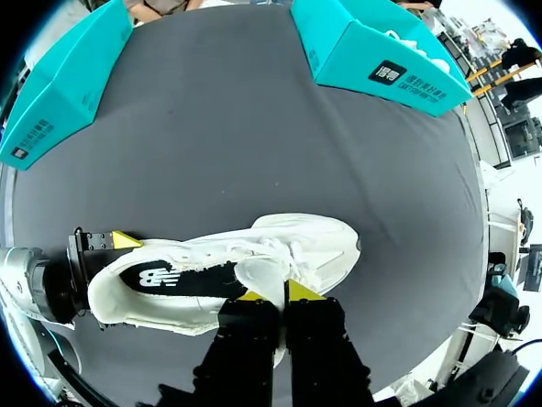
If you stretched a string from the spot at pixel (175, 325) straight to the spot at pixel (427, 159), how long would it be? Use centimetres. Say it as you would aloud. Forty-nine centimetres.
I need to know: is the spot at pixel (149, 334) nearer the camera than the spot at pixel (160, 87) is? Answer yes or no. Yes.
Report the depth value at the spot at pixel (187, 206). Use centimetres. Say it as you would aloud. Twenty-two centimetres.
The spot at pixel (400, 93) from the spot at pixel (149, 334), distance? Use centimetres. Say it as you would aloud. Sixty centimetres.
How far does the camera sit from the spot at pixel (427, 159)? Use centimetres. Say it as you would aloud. Thirty centimetres.
